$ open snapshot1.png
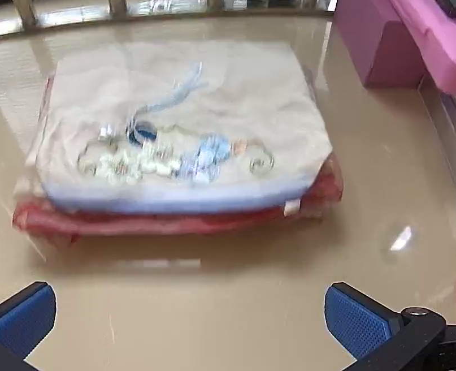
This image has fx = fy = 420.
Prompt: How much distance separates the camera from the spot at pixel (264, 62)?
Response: 0.368 m

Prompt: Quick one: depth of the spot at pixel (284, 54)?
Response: 0.368 m

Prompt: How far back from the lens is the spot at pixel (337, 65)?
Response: 0.448 m

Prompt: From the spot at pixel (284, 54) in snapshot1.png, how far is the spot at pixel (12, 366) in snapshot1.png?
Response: 0.353 m

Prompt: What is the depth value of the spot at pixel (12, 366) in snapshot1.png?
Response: 0.061 m

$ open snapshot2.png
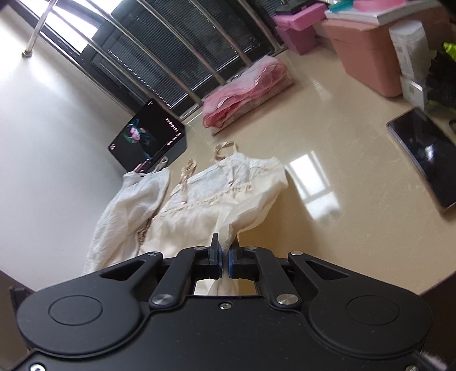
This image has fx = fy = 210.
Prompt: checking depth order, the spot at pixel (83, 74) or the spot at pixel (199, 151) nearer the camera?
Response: The spot at pixel (199, 151)

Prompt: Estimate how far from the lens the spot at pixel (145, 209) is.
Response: 0.538 m

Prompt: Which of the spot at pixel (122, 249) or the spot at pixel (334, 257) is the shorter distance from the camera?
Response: The spot at pixel (334, 257)

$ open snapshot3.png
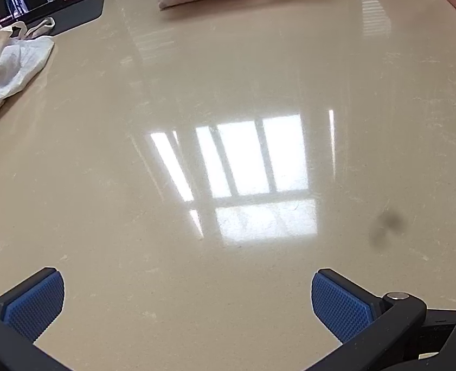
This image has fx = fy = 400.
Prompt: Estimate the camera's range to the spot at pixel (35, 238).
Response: 0.312 m

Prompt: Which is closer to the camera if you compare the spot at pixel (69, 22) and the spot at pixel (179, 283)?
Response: The spot at pixel (179, 283)

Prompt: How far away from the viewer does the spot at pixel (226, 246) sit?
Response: 0.273 m

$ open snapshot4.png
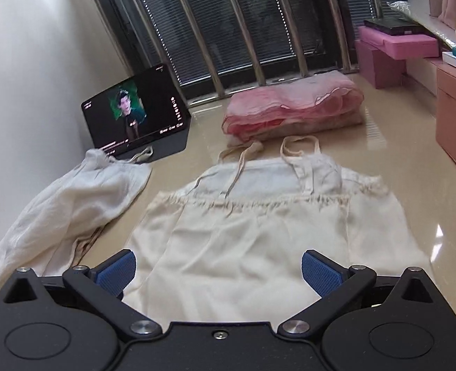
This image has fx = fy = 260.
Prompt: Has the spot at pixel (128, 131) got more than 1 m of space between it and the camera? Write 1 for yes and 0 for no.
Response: 0

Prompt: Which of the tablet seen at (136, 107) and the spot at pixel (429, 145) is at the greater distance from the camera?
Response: The tablet seen at (136, 107)

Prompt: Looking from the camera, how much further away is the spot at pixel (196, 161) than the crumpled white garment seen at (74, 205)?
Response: 0.120 m

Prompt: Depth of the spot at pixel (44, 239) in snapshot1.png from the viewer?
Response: 0.329 m

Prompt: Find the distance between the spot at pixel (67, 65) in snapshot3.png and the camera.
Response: 0.498 m

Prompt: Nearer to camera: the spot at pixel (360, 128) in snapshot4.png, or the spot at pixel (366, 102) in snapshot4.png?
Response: The spot at pixel (360, 128) in snapshot4.png

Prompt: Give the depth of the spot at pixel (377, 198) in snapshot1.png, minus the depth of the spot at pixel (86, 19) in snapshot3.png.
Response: -0.228 m

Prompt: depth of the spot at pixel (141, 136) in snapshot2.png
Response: 0.754 m

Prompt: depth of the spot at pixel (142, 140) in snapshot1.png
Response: 0.315 m

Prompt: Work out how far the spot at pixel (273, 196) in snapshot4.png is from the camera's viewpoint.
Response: 0.364 m

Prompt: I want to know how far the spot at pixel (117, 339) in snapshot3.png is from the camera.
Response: 0.242 m

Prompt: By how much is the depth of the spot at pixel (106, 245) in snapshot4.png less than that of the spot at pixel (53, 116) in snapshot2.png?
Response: 0.217 m

